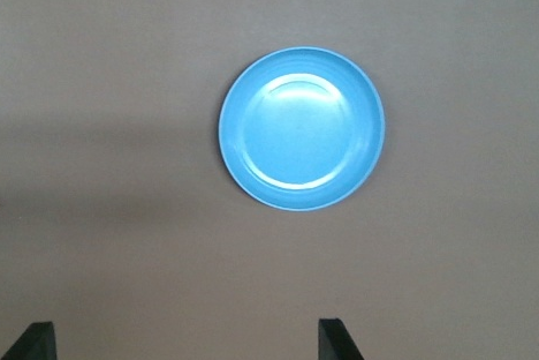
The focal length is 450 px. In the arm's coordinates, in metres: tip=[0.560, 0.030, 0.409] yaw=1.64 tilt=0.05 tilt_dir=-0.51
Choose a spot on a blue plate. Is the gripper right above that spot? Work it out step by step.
Blue plate: at (301, 129)
Going straight down, the gripper lands at: (215, 158)
Error right in the image ~ 0.107 m
Error up in the image ~ 0.036 m
Image right, in the arm's axes = (cos(yaw), sin(yaw)) = (cos(1.64), sin(1.64)) = (-0.069, 0.998)
Image up, in the arm's axes = (-sin(yaw), cos(yaw)) = (-0.998, -0.069)
Move = error right * image right + error up * image up = 0.107 * (-0.069, 0.998) + 0.036 * (-0.998, -0.069) = (-0.043, 0.104) m
New position = tip + move = (0.560, 0.030) + (-0.043, 0.104) = (0.517, 0.134) m
Distance to move = sqrt((-0.043)**2 + 0.104**2) = 0.113 m
Lined up (within 0.02 m)? 0.113 >= 0.02, so no
